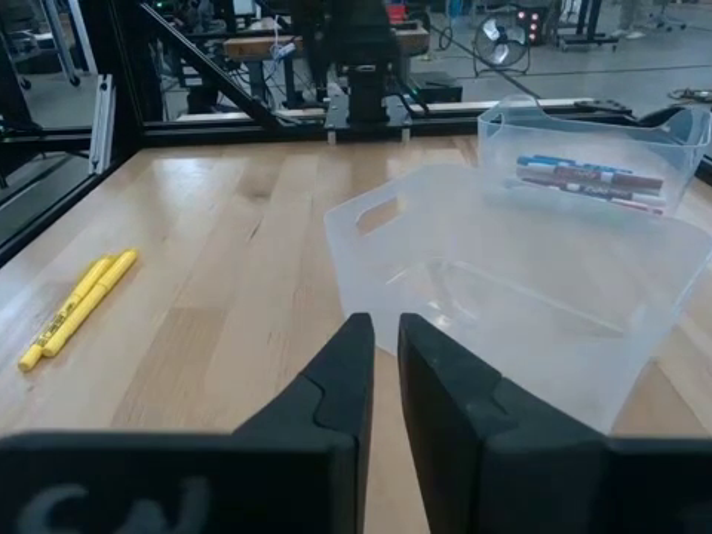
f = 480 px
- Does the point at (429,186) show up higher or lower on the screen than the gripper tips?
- higher
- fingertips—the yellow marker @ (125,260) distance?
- approximately 37.0 cm
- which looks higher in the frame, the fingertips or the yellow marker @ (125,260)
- the yellow marker @ (125,260)
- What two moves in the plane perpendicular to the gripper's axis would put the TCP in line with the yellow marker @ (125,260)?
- 19.9 cm to the left; 8.7 cm down
